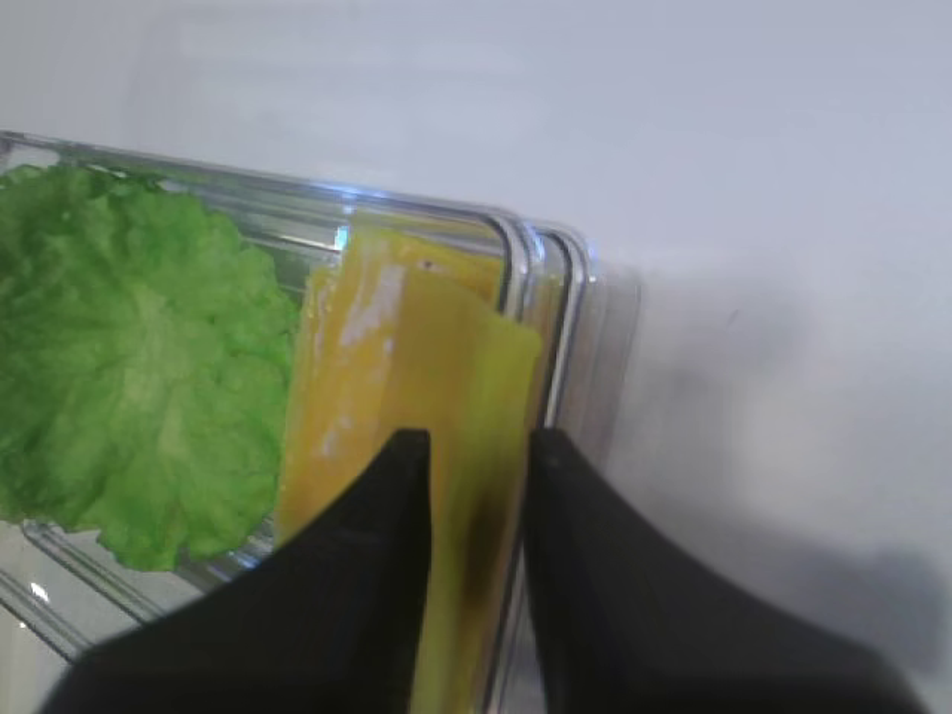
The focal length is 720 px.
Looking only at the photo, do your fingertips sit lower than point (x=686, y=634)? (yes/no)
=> No.
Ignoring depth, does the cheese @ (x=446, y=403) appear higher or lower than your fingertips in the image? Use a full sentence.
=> The cheese @ (x=446, y=403) is higher in the image.
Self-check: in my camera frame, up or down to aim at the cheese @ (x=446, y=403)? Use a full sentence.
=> For pointing at the cheese @ (x=446, y=403), the required shift in the wrist image is up.
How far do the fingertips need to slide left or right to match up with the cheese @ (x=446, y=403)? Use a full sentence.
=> The sideways correction needed to align the end effector with the cheese @ (x=446, y=403) is 6 mm to the left.
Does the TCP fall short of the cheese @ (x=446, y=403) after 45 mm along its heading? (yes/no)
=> No
